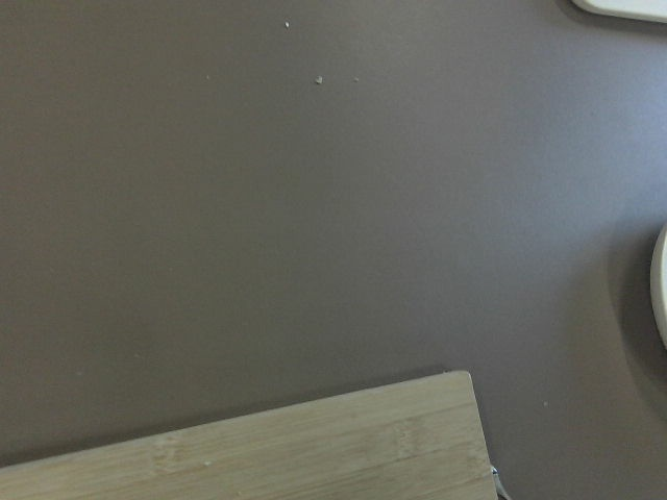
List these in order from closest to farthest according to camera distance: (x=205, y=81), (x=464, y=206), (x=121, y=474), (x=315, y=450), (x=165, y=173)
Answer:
1. (x=121, y=474)
2. (x=315, y=450)
3. (x=165, y=173)
4. (x=205, y=81)
5. (x=464, y=206)

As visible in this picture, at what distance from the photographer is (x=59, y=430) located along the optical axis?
0.26 metres

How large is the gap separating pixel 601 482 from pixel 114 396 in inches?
12.97

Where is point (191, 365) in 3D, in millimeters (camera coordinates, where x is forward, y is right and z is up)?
(286, -84, -66)

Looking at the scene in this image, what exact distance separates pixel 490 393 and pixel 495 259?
95 mm

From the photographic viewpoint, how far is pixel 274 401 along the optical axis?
294mm

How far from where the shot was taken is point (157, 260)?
29.4cm

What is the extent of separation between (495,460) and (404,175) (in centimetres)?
20.5

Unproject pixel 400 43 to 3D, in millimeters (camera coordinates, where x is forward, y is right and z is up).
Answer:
(377, 52, 163)

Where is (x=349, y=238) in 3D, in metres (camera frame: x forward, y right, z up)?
(0.330, 0.011, 0.010)

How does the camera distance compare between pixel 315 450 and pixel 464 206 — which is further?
pixel 464 206

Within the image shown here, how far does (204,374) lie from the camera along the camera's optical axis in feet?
0.94

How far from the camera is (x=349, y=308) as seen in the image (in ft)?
1.05

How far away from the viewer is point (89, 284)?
11.08 inches

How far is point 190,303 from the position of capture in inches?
11.55

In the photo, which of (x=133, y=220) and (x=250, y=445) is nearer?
(x=250, y=445)

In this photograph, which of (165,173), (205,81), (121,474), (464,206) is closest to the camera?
(121,474)

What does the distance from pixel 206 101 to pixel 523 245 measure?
0.822ft

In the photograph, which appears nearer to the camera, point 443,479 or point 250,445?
point 250,445

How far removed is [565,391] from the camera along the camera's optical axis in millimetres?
348

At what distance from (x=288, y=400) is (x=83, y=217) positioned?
0.540ft

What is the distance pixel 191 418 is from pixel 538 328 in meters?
0.24

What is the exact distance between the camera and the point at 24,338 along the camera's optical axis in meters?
0.27
